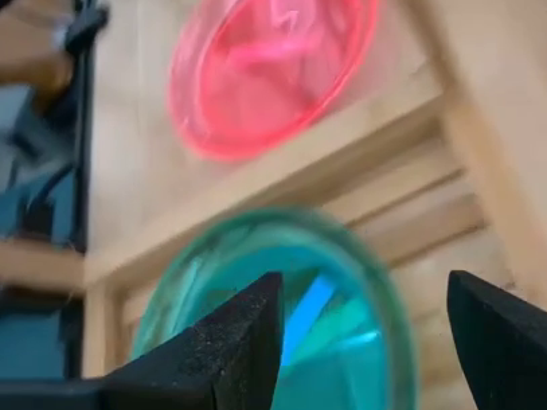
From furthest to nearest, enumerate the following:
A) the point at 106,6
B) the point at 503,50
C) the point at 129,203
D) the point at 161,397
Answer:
the point at 106,6 > the point at 129,203 > the point at 503,50 > the point at 161,397

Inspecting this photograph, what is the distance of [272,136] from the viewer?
25.8 centimetres

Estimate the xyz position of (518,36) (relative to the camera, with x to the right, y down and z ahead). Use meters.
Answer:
(0.114, -0.079, 0.190)

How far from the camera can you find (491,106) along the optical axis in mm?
188

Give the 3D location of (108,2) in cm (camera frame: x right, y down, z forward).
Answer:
(-15.5, -19.3, 43.8)

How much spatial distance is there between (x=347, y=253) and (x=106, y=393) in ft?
0.554

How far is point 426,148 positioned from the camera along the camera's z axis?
0.195 m

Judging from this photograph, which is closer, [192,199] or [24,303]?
[192,199]

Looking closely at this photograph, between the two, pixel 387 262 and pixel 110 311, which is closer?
pixel 387 262

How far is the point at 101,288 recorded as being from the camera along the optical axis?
11.01 inches

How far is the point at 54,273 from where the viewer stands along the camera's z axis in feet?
0.887

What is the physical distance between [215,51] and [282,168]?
144 millimetres

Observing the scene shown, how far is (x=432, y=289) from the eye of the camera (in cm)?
17.7

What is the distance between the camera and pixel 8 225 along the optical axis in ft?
1.073

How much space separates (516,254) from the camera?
14.9 cm

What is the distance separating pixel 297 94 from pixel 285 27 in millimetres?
55

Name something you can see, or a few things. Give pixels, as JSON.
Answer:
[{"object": "cyan translucent plate", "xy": [292, 331]}]

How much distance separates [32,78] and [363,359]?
1013mm
